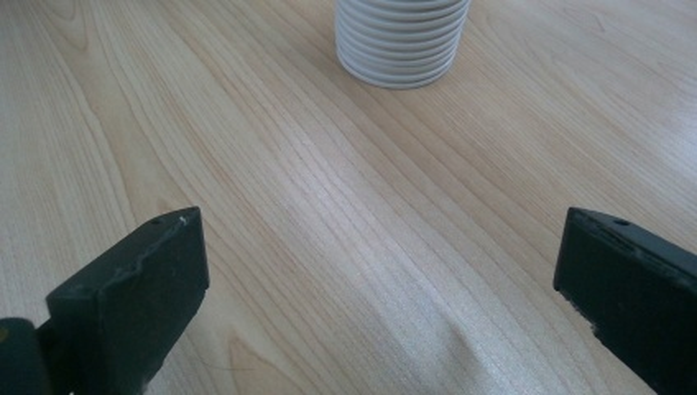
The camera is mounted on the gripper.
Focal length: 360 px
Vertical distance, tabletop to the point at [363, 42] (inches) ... 1.0
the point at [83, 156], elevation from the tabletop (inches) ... 0.0
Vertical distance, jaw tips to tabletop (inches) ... 1.7
